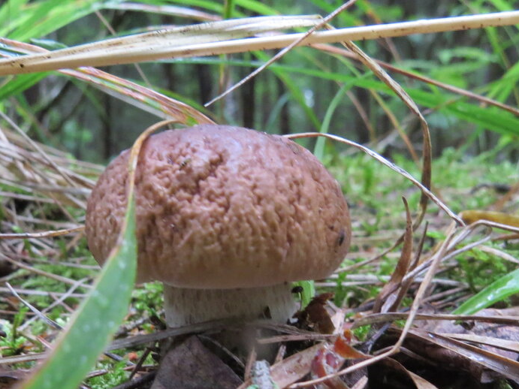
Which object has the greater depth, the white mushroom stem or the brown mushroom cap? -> white mushroom stem
